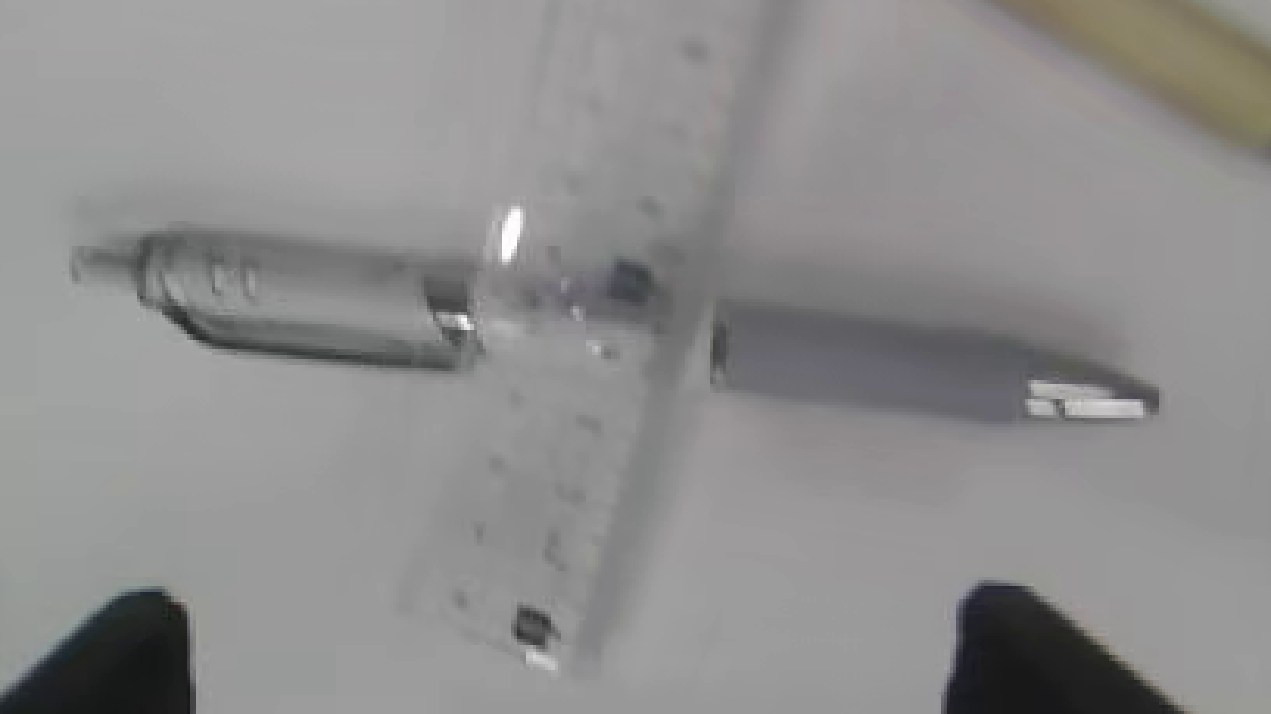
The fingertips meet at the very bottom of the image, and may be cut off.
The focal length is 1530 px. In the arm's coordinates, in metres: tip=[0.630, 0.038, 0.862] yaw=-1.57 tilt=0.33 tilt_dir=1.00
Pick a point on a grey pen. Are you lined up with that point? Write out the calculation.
Grey pen: pixel (880, 360)
Going straight down, the gripper lands at: (747, 401)
Error right in the picture ≈ 0.018 m
Error up in the picture ≈ 0.008 m
Picture right, in the arm's axes = (cos(yaw), sin(yaw)) = (cos(-1.57), sin(-1.57)) = (0.001, -1.000)
Picture up, in the arm's axes = (-sin(yaw), cos(yaw)) = (1.000, 0.001)
Move = error right × picture right + error up × picture up = 0.018 × (0.001, -1.000) + 0.008 × (1.000, 0.001) = (0.008, -0.018) m
Target = tip + move = (0.630, 0.038) + (0.008, -0.018) = (0.638, 0.020) m
Distance to move = √(0.008² + (-0.018)²) = 0.01970 m
Lined up (within 0.02 m)? 0.01970 < 0.02, so yes
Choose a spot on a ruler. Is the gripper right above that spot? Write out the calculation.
Ruler: pixel (643, 129)
Going straight down, the gripper lands at: (747, 401)
Error right in the picture ≈ -0.015 m
Error up in the picture ≈ 0.037 m
Picture right, in the arm's axes = (cos(yaw), sin(yaw)) = (cos(-1.57), sin(-1.57)) = (0.001, -1.000)
Picture up, in the arm's axes = (-sin(yaw), cos(yaw)) = (1.000, 0.001)
Move = error right × picture right + error up × picture up = -0.015 × (0.001, -1.000) + 0.037 × (1.000, 0.001) = (0.037, 0.015) m
Target = tip + move = (0.630, 0.038) + (0.037, 0.015) = (0.667, 0.053) m
Distance to move = √(0.037² + 0.015²) = 0.040 m
Lined up (within 0.02 m)? 0.040 ≥ 0.02, so no
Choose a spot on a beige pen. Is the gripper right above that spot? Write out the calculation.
Beige pen: pixel (1116, 20)
Going straight down, the gripper lands at: (747, 401)
Error right in the picture ≈ 0.043 m
Error up in the picture ≈ 0.051 m
Picture right, in the arm's axes = (cos(yaw), sin(yaw)) = (cos(-1.57), sin(-1.57)) = (0.001, -1.000)
Picture up, in the arm's axes = (-sin(yaw), cos(yaw)) = (1.000, 0.001)
Move = error right × picture right + error up × picture up = 0.043 × (0.001, -1.000) + 0.051 × (1.000, 0.001) = (0.051, -0.043) m
Target = tip + move = (0.630, 0.038) + (0.051, -0.043) = (0.681, -0.005) m
Distance to move = √(0.051² + (-0.043)²) = 0.067 m
Lined up (within 0.02 m)? 0.067 ≥ 0.02, so no
